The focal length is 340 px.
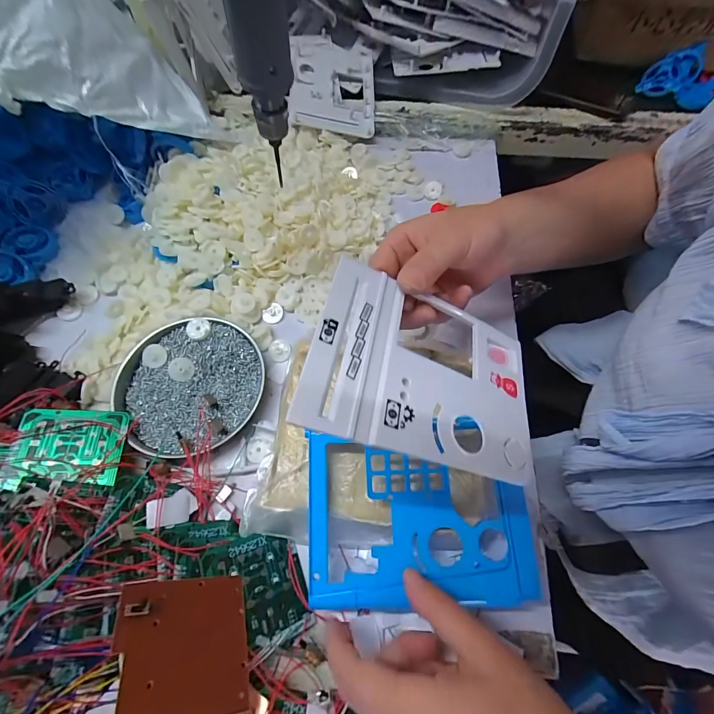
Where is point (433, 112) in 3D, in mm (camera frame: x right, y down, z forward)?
(113, -362, 501)

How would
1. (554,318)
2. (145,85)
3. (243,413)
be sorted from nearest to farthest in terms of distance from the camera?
(243,413) < (145,85) < (554,318)

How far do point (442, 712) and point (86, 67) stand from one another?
55.3 centimetres

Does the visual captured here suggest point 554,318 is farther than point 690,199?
Yes

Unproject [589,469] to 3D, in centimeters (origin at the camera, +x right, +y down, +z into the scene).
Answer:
(17.0, 8.2, 24.8)

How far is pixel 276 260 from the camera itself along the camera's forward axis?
1.231ft

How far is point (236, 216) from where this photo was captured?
1.260 feet

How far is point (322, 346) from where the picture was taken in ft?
0.566

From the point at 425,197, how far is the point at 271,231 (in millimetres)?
210

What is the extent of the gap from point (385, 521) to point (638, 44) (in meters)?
0.749

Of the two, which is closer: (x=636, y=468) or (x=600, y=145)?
(x=636, y=468)

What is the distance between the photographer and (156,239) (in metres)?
0.374

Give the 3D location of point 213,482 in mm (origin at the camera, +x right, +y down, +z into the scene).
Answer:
(-126, 110, 298)

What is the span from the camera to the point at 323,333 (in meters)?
0.177

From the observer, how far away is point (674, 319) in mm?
221

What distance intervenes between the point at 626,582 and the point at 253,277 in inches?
17.65

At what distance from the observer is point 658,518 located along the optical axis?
194 millimetres

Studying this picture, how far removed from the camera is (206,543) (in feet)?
0.818

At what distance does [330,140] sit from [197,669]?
0.559 metres

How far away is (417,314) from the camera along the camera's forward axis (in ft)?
0.734

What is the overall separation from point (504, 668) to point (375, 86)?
68.1 centimetres

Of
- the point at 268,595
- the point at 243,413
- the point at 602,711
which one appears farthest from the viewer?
the point at 602,711

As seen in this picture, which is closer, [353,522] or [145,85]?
[353,522]
